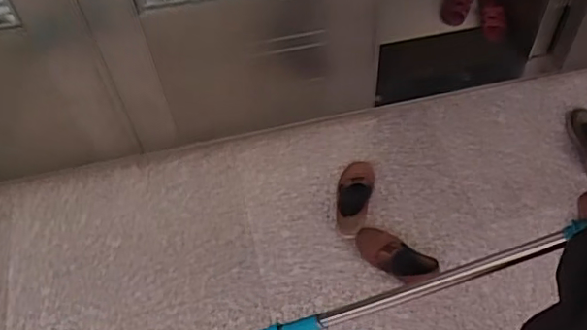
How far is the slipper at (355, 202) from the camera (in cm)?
153.4
